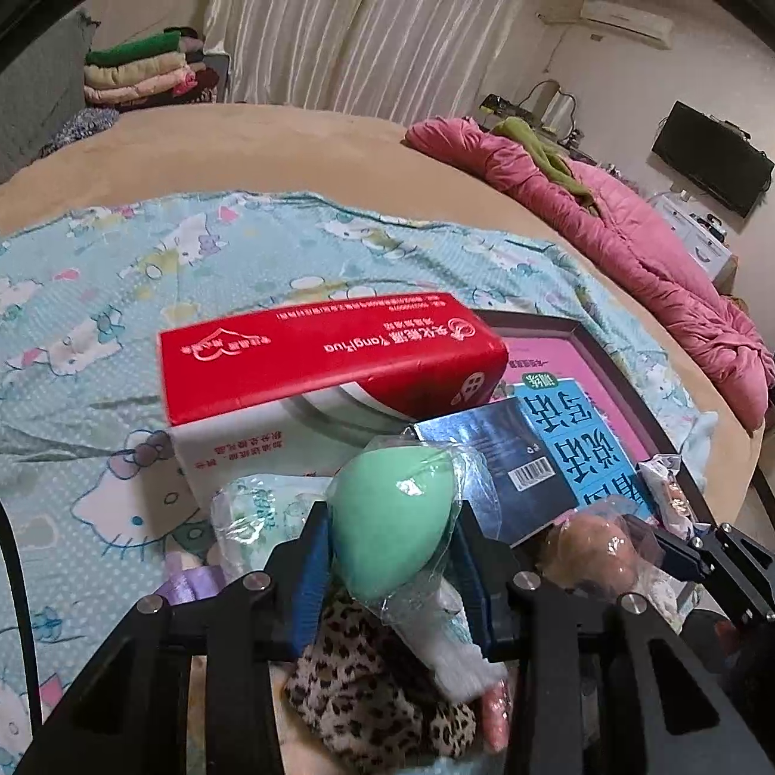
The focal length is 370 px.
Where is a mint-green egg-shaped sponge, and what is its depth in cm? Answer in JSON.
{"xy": [391, 499], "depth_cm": 10.4}
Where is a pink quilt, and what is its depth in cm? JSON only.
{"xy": [630, 243], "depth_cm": 71.6}
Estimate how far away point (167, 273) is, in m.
0.28
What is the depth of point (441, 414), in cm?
19.3
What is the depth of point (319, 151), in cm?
64.3
